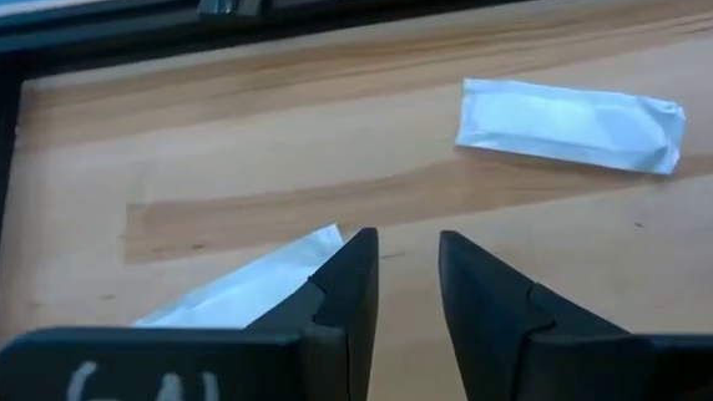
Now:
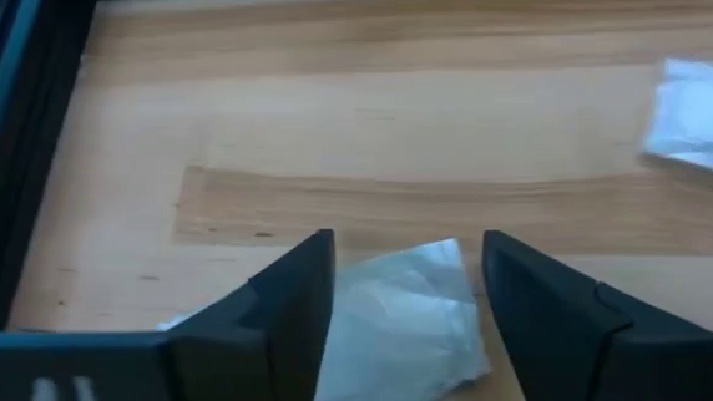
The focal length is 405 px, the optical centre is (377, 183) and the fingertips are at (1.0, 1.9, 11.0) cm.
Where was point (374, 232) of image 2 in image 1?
[282, 229]
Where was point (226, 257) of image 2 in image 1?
[171, 269]
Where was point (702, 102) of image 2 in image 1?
[490, 106]
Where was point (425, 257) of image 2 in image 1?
[318, 240]
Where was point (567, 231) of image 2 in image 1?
[413, 206]
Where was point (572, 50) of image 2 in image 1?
[405, 80]
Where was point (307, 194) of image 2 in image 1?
[228, 211]
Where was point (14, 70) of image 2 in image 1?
out of view
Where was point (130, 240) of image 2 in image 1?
[87, 271]
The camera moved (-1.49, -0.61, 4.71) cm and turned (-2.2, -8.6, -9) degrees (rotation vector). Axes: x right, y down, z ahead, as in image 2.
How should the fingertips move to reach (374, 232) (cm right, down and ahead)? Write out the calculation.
Match in image 1: (282, 229)
Lens distortion: small
Without the rotation = (282, 229) rotated by (2.2, 8.6, 9) degrees = (340, 202)
Parallax in x = 340 − 374 = -34 px
Pixels from centre = 340 − 377 = -37 px
Depth = (focal length × move right − pixels from centre × move ahead) ÷ parallax = (405 × (-1.49) − (-37) × 4.71) ÷ (-34) = (-603.45 − (-174.27)) ÷ (-34) = -429.18 ÷ (-34) = 12.6 cm
Right of the camera = (x − centre x) × depth ÷ focal length = (374 − 377) × 12.6 ÷ 405 = -0.1 cm
Down from the camera = (y − centre y) × depth ÷ focal length = (232 − 183) × 12.6 ÷ 405 = 1.5 cm
Offset = (right, down, depth) − fingertips = (-0.1, 1.5, 12.6) − (1.0, 1.9, 11.0) = (-1.1, -0.4, 1.6) cm
If I closed now, would that point be between the fingertips? no
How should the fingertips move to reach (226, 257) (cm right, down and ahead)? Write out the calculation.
Match in image 1: (171, 269)
Lens distortion: small
Without the rotation = (171, 269) rotated by (2.2, 8.6, 9) degrees = (235, 222)
Parallax in y = 222 − 257 = -35 px
Pixels from centre = 222 − 183 = 39 px
Depth = (focal length × move down − pixels from centre × move ahead) ÷ parallax = (405 × (-0.61) − 39 × 4.71) ÷ (-35) = (-247.05 − 183.69) ÷ (-35) = -430.74 ÷ (-35) = 12.3 cm
Right of the camera = (x − centre x) × depth ÷ focal length = (226 − 377) × 12.3 ÷ 405 = -4.6 cm
Down from the camera = (y − centre y) × depth ÷ focal length = (257 − 183) × 12.3 ÷ 405 = 2.2 cm
Offset = (right, down, depth) − fingertips = (-4.6, 2.2, 12.3) − (1.0, 1.9, 11.0) = (-5.6, 0.3, 1.3) cm
If I closed now, would that point be between the fingertips? no
